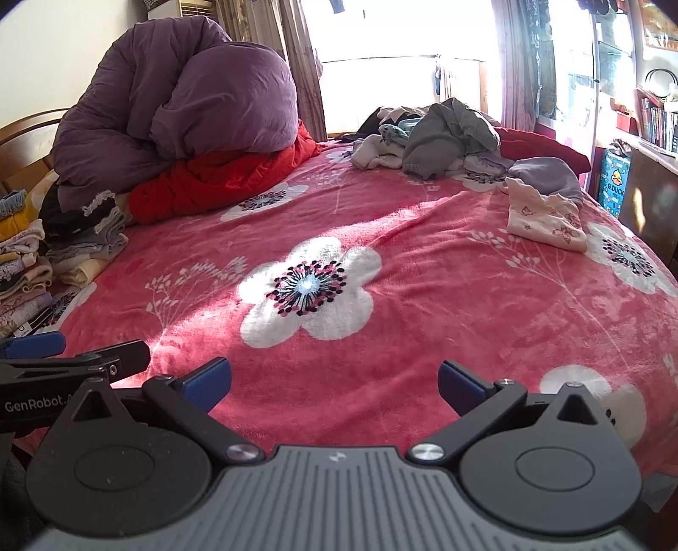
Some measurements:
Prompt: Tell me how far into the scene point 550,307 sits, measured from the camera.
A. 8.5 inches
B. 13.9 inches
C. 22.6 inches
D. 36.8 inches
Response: B

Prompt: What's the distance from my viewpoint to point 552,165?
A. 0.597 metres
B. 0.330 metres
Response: A

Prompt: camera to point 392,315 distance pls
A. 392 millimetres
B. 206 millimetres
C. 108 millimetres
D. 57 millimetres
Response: A

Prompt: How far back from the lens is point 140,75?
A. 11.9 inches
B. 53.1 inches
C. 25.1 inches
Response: C

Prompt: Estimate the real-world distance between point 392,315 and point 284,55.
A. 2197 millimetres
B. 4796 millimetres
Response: A

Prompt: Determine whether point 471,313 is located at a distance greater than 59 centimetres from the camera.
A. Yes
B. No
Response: B

